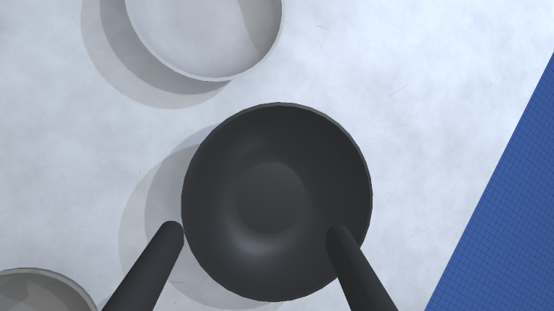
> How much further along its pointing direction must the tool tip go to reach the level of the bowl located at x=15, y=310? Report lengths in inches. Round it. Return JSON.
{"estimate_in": 4}
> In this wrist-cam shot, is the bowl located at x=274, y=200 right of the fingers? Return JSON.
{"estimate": true}
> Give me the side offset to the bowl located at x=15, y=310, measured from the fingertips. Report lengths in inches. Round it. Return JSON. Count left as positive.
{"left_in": 8}
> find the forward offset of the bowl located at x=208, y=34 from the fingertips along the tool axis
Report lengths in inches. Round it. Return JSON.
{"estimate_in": 7}
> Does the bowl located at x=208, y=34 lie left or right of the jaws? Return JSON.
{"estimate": "left"}
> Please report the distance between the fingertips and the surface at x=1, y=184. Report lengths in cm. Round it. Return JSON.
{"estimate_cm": 24}
